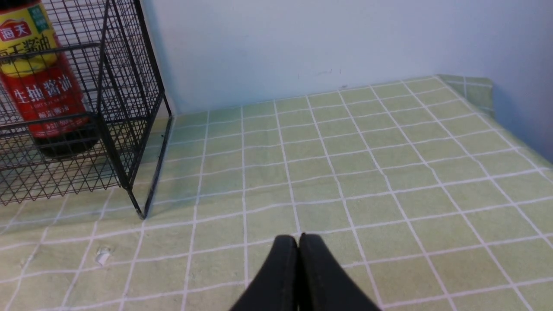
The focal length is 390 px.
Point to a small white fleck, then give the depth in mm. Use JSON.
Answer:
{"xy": [103, 255], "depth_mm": 356}

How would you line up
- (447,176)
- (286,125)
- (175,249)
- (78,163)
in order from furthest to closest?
(286,125), (78,163), (447,176), (175,249)

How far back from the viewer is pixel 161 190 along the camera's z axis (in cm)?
42.7

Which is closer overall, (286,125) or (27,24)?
(27,24)

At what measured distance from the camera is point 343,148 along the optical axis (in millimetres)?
466

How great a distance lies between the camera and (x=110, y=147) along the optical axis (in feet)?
1.130

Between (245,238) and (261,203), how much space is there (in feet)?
0.162

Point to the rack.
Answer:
(130, 130)

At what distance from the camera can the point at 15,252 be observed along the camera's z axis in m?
0.367

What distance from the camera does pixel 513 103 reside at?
2.129ft

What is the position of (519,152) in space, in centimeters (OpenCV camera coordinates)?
(26.8, -0.8, 43.4)

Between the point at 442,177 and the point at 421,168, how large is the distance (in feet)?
0.080

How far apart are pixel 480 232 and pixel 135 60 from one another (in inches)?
16.68

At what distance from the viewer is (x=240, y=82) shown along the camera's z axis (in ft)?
1.861

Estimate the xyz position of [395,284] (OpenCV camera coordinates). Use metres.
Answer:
(0.093, 0.099, 0.309)

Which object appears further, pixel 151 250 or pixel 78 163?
pixel 78 163

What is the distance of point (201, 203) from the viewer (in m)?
0.404

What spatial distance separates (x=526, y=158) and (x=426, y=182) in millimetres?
119

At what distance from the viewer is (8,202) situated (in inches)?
16.66
